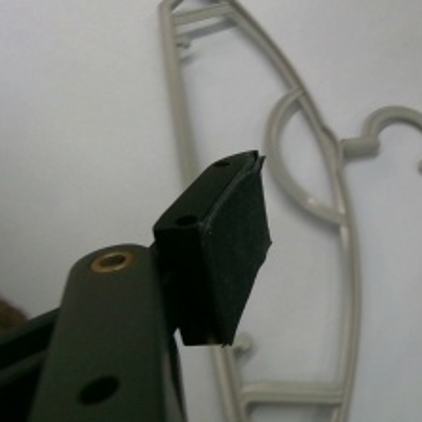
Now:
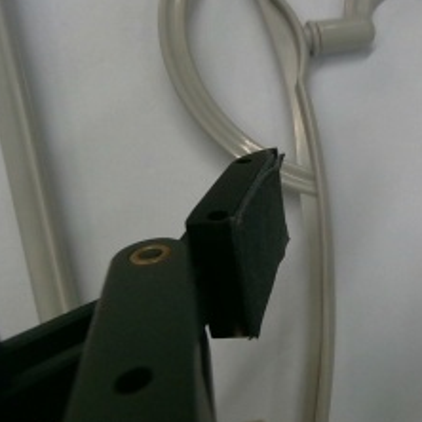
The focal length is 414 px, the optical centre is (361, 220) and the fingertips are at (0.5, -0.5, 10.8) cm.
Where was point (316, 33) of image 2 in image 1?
[347, 144]
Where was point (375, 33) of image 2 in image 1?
[380, 145]
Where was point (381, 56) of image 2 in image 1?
[383, 158]
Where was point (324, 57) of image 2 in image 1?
[351, 158]
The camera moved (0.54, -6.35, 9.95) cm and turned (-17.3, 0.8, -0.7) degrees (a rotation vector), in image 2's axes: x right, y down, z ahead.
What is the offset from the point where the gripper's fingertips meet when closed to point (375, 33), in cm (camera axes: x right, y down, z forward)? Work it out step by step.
Match in image 1: (380, 145)
Lens distortion: small
With the camera's turn undone = (380, 145) rotated by (17.3, -0.8, 0.7) degrees = (378, 4)
Disparity in y = 4 - 33 = -29 px
Pixels from centre = 4 - 220 = -216 px
Depth = (focal length · move down - pixels from centre · move ahead) / disparity = (414 · (-6.35) - (-216) · 9.95) / (-29) = (-2628.9 - (-2149.2)) / (-29) = -479.7 / (-29) = 16.5 cm
Right of the camera = (x - centre x) · depth / focal length = (375 - 361) · 16.5 / 414 = 0.6 cm
Down from the camera = (y - centre y) · depth / focal length = (33 - 220) · 16.5 / 414 = -7.5 cm
Offset = (right, down, depth) - fingertips = (0.6, -7.5, 16.5) - (0.5, -0.5, 10.8) = (0.1, -7.0, 5.7) cm
Between the fingers? no
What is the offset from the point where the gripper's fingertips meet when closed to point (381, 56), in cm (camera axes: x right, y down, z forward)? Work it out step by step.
Match in image 1: (383, 158)
Lens distortion: small
With the camera's turn undone = (383, 158) rotated by (17.3, -0.8, 0.7) degrees = (381, 20)
Disparity in y = 20 - 56 = -36 px
Pixels from centre = 20 - 220 = -200 px
Depth = (focal length · move down - pixels from centre · move ahead) / disparity = (414 · (-6.35) - (-200) · 9.95) / (-36) = (-2628.9 - (-1990)) / (-36) = -638.9 / (-36) = 17.7 cm
Right of the camera = (x - centre x) · depth / focal length = (381 - 361) · 17.7 / 414 = 0.9 cm
Down from the camera = (y - centre y) · depth / focal length = (56 - 220) · 17.7 / 414 = -7.0 cm
Offset = (right, down, depth) - fingertips = (0.9, -7.0, 17.7) - (0.5, -0.5, 10.8) = (0.4, -6.5, 6.9) cm
Between the fingers? no
